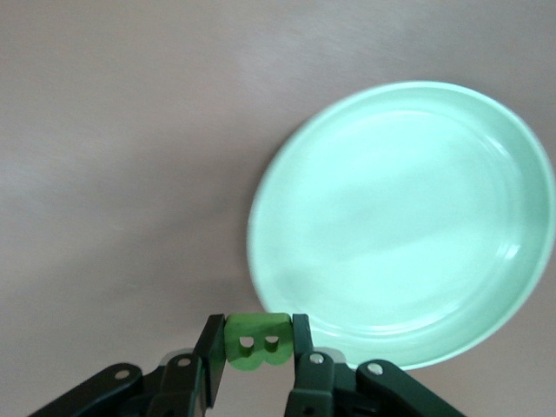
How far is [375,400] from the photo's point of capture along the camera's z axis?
100 mm

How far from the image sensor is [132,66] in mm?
205

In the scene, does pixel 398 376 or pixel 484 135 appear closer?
pixel 398 376

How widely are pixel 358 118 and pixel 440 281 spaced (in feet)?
0.443

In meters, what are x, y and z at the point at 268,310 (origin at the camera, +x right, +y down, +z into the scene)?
(-0.008, 0.068, 0.228)

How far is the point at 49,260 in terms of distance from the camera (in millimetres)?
238

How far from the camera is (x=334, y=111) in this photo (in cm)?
20.1

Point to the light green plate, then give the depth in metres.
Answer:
[400, 218], 0.233 metres

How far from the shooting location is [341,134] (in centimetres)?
21.4

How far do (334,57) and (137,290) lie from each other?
0.211 metres

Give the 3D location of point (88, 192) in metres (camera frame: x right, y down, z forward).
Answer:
(-0.130, -0.012, 0.226)

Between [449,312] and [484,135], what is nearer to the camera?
[484,135]

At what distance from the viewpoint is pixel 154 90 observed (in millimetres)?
209

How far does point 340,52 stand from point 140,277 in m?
0.206

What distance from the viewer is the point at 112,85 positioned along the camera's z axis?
20.8 centimetres

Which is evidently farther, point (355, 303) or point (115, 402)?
point (355, 303)

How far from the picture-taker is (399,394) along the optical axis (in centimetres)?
9.5

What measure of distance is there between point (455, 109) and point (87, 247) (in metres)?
0.262
